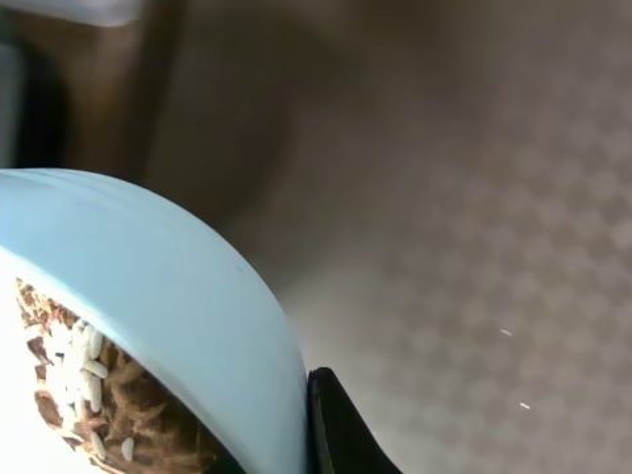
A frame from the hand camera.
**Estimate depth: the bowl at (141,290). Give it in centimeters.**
About 6 centimeters.

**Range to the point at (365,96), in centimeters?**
About 18 centimeters.

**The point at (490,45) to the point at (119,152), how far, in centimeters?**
About 16 centimeters.

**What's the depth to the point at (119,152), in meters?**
About 0.18 meters.

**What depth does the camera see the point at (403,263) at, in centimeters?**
About 19 centimeters.

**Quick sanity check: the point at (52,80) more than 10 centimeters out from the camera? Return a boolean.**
True

